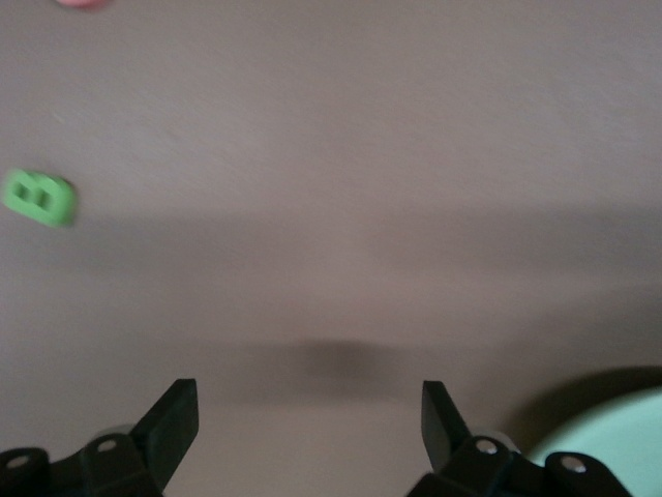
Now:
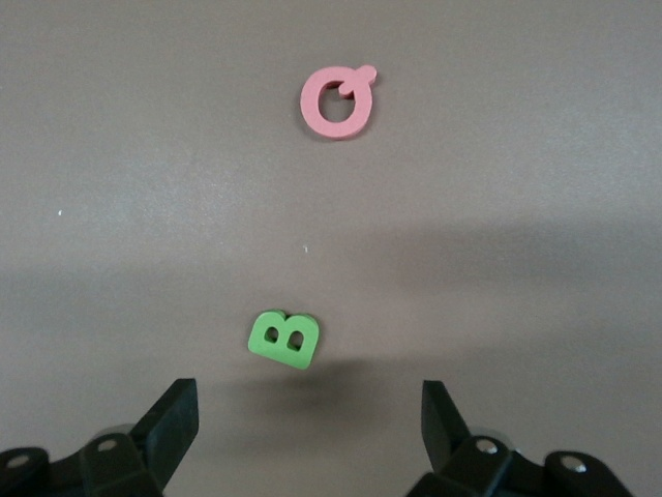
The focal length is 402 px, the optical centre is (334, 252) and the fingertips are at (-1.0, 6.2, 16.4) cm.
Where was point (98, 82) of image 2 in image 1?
out of view
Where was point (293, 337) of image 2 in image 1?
[43, 197]
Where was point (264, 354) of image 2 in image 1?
[18, 211]
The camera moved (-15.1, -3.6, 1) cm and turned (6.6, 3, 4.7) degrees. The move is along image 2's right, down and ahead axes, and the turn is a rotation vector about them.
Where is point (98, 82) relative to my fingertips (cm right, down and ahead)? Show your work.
Match in image 1: out of view, so can't triangulate
Estimated depth ≈ 19.6 cm
Right of the camera = (x - centre x) · depth / focal length = (98 - 334) · 19.6 / 402 = -11.5 cm
Down from the camera = (y - centre y) · depth / focal length = (82 - 252) · 19.6 / 402 = -8.3 cm
From the fingertips = (right, down, depth) - fingertips = (-11.5, -8.3, 19.6) - (-1.0, 6.2, 16.4) = (-10.5, -14.5, 3.2) cm
If I closed now, would that point be between the fingertips? no
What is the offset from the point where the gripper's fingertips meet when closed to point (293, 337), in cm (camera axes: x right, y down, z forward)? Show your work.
Match in image 1: (43, 197)
Lens distortion: small
With the camera's turn undone = (43, 197) rotated by (-6.6, -3, -4.7) degrees = (10, 268)
Disparity in x = 10 - 293 = -283 px
Pixels from centre = 10 - 334 = -324 px
Depth = (focal length · move right - pixels from centre · move ahead) / disparity = (402 · (-15.1) - (-324) · 1) / (-283) = (-6070.2 - (-324)) / (-283) = -5746.2 / (-283) = 20.3 cm
Right of the camera = (x - centre x) · depth / focal length = (293 - 334) · 20.3 / 402 = -2.1 cm
Down from the camera = (y - centre y) · depth / focal length = (337 - 252) · 20.3 / 402 = 4.3 cm
From the fingertips = (right, down, depth) - fingertips = (-2.1, 4.3, 20.3) - (-1.0, 6.2, 16.4) = (-1.1, -1.9, 3.9) cm
If I closed now, would that point be between the fingertips? no
